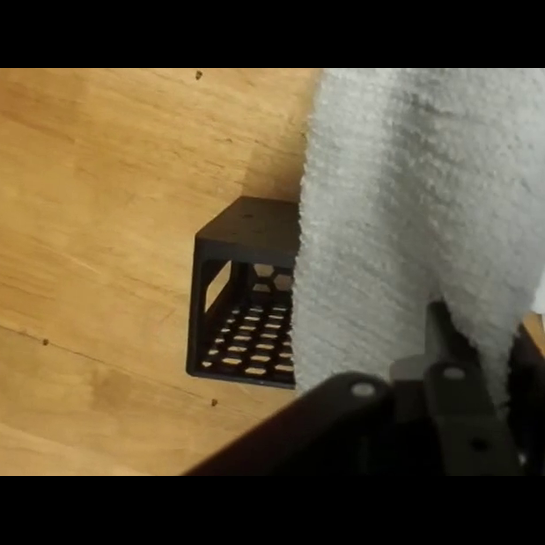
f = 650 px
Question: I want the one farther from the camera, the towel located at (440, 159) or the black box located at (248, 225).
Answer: black box

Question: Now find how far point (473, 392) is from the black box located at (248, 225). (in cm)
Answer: 27.1

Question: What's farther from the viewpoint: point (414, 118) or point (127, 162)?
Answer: point (127, 162)

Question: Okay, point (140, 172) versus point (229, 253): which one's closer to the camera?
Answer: point (229, 253)

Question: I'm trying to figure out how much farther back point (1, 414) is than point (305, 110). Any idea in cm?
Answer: 9.6

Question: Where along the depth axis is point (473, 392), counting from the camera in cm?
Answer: 11.6

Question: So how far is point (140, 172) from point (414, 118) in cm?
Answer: 33.0

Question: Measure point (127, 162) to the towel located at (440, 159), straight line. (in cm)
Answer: 34.1

